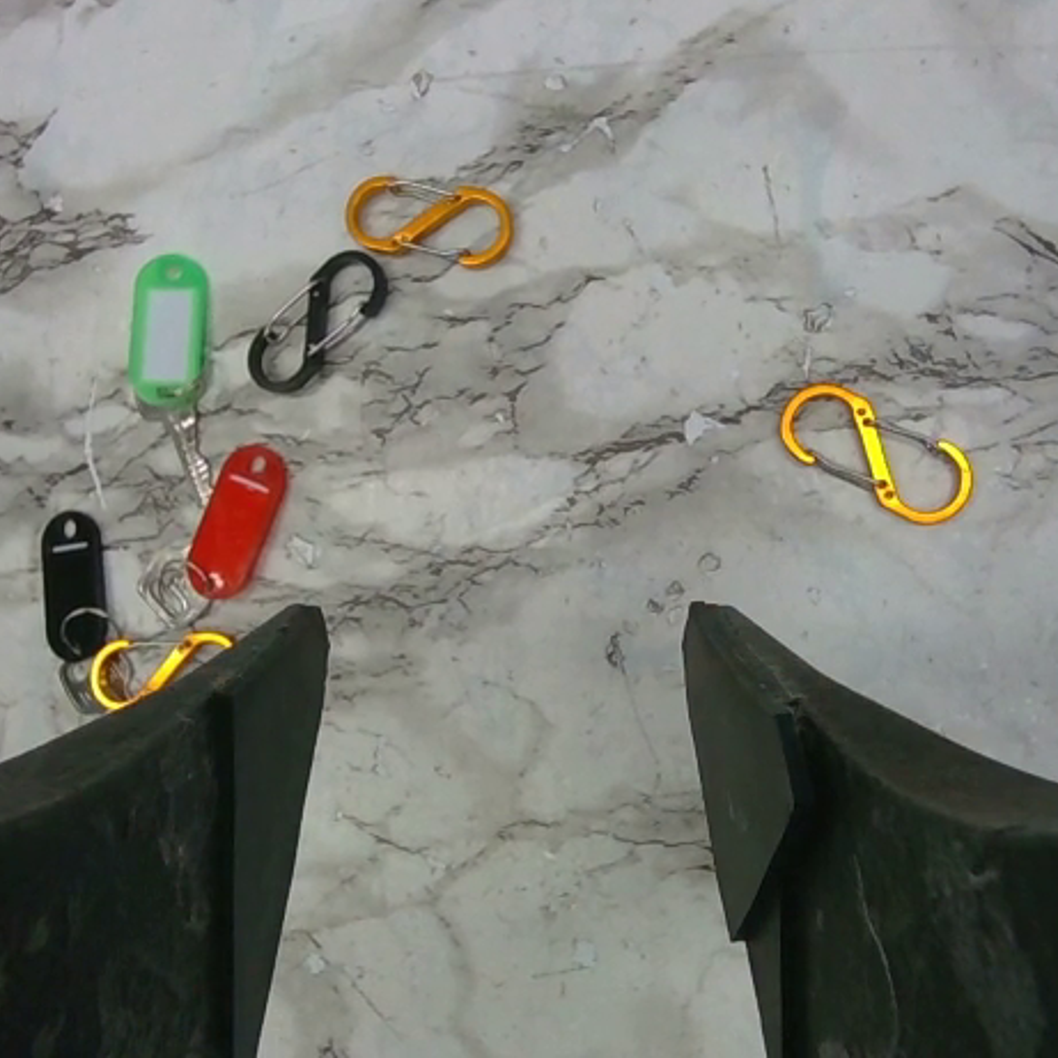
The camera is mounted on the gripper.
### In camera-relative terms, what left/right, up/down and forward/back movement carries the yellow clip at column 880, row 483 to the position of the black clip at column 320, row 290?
left: 15.5 centimeters, up: 5.9 centimeters, forward: 3.7 centimeters

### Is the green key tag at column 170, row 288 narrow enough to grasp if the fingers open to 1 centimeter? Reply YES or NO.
NO

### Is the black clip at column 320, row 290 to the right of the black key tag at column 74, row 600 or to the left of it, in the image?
right

